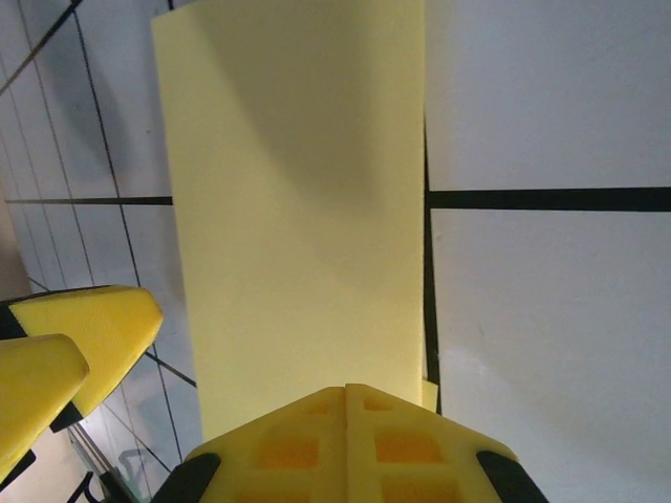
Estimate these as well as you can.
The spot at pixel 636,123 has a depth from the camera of 6.5 centimetres.
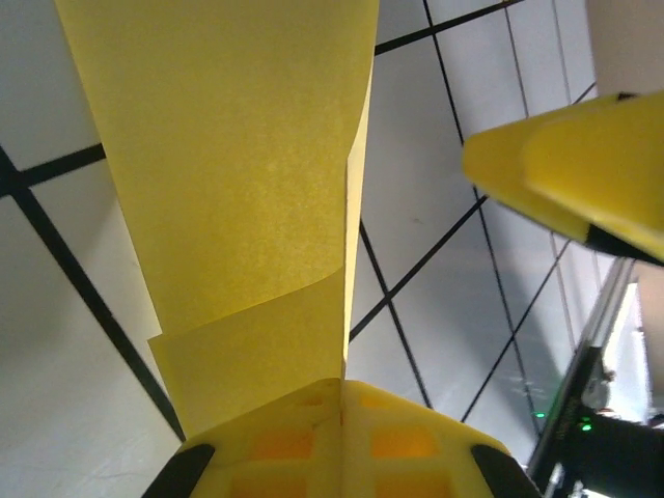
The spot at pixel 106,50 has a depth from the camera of 10.4 centimetres.
